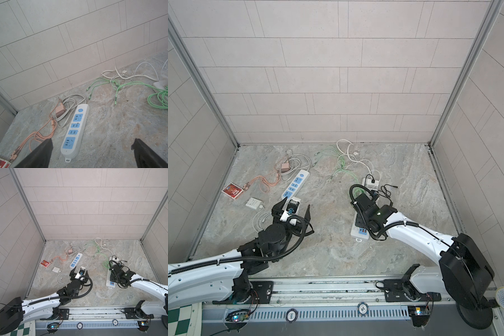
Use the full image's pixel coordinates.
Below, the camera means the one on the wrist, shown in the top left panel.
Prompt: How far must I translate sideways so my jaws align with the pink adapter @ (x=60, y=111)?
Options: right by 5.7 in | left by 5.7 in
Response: left by 5.7 in

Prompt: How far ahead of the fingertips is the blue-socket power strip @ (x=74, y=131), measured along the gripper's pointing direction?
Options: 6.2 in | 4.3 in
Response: 6.2 in

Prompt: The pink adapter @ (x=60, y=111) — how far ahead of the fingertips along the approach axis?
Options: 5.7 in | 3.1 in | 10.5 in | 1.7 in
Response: 10.5 in

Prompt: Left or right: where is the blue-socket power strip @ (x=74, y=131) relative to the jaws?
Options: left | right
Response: left

